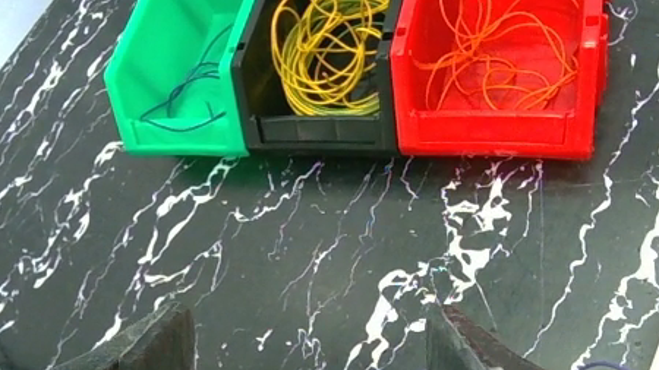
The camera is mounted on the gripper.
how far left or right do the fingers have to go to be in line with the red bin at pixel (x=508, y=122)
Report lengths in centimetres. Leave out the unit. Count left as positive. -11.4
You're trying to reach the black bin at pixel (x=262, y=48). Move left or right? left
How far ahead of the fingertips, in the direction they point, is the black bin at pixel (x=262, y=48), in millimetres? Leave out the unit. 328
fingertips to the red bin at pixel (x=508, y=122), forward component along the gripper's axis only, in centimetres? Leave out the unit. 21.8
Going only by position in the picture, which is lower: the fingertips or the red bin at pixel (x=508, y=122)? the fingertips
